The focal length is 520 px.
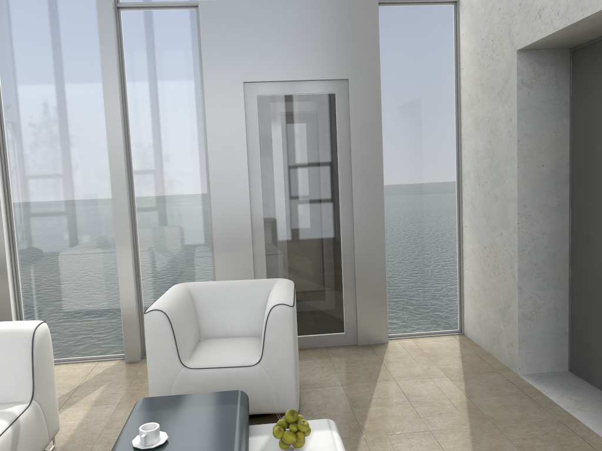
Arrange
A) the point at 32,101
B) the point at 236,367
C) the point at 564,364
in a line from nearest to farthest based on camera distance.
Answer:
1. the point at 236,367
2. the point at 564,364
3. the point at 32,101

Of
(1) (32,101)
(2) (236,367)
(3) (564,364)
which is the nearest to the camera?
(2) (236,367)

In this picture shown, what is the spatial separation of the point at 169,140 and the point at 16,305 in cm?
172

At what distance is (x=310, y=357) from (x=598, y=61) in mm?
2726

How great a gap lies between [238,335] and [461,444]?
1.46m

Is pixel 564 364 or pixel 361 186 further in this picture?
pixel 361 186

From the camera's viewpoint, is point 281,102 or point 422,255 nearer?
point 281,102

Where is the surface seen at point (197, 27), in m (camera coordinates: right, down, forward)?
(-0.78, -1.50, 3.96)

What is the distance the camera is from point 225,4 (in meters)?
3.86

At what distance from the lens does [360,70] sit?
399 cm

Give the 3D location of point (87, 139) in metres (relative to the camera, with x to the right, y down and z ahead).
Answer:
(-1.62, -0.65, 3.96)

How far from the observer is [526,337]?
3.44m

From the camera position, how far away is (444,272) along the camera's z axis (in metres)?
4.32

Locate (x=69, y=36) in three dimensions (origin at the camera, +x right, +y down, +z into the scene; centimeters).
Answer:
(-172, -141, 388)

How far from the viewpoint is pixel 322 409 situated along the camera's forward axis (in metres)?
3.08

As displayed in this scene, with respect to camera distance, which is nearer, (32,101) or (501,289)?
(501,289)

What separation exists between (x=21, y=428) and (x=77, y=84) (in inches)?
101

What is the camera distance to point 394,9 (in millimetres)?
4082

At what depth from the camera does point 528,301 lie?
11.2ft

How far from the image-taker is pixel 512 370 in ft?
11.6

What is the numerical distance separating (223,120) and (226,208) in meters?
0.67

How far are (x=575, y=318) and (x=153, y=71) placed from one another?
11.3 feet

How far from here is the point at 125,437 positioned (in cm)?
205
